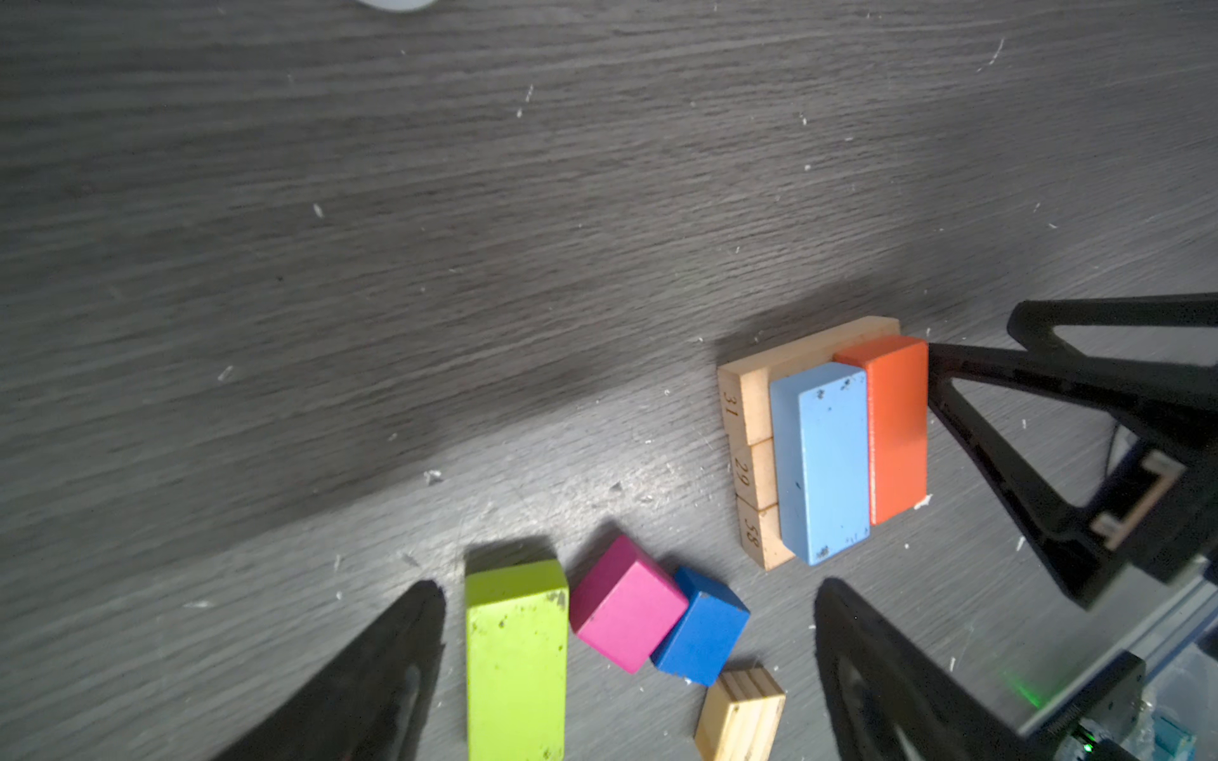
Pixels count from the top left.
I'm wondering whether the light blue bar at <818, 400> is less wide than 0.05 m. yep
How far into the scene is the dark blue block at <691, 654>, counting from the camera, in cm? 15.3 cm
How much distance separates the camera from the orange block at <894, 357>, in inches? 5.6 in
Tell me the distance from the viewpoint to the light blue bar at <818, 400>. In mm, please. 135 mm
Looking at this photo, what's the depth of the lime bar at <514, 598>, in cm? 12.3 cm
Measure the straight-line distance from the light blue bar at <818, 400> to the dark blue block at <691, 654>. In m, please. 0.096 m
